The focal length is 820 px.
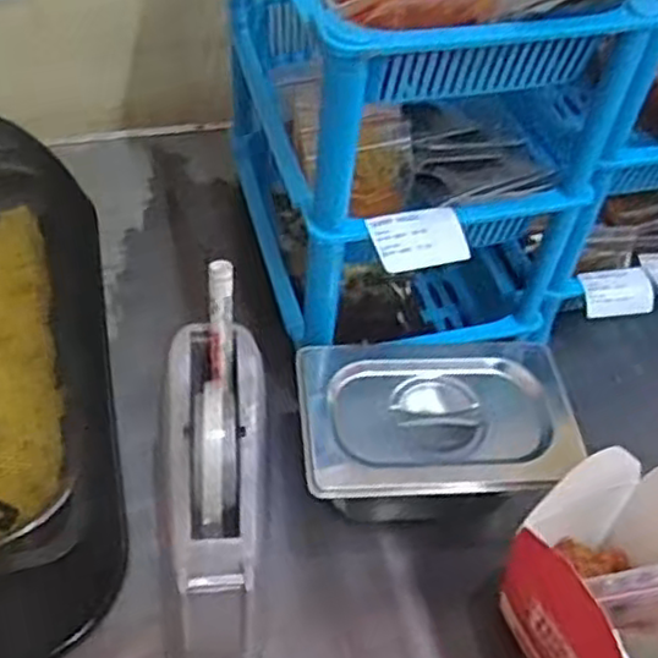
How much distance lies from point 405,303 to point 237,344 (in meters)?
0.174

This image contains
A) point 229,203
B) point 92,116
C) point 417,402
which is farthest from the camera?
point 92,116

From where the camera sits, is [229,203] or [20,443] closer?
[20,443]

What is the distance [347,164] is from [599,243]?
0.314 metres

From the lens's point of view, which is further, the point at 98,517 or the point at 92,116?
the point at 92,116

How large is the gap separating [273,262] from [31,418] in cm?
22.9

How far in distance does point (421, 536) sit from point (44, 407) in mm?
284

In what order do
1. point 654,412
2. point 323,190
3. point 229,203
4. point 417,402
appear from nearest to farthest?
1. point 323,190
2. point 417,402
3. point 654,412
4. point 229,203

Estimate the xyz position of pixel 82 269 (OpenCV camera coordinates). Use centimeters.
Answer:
(-21.1, -5.1, 69.6)

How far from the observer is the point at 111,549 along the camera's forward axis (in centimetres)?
56.3

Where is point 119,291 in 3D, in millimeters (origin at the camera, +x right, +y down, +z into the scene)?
(-182, -33, 706)

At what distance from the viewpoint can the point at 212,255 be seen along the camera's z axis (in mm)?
731

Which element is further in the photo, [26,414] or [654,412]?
[654,412]

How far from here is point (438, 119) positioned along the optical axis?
646mm

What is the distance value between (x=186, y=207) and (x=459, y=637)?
17.28 inches

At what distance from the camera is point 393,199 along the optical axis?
559 mm

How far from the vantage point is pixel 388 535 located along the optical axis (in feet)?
1.883

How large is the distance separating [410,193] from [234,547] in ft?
0.837

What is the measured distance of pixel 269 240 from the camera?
2.297ft

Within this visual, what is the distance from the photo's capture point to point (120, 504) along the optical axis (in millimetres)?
586

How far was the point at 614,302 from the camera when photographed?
65.0 cm

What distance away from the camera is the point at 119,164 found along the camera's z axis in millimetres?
804

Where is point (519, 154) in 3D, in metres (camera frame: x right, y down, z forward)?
(0.134, -0.123, 0.574)
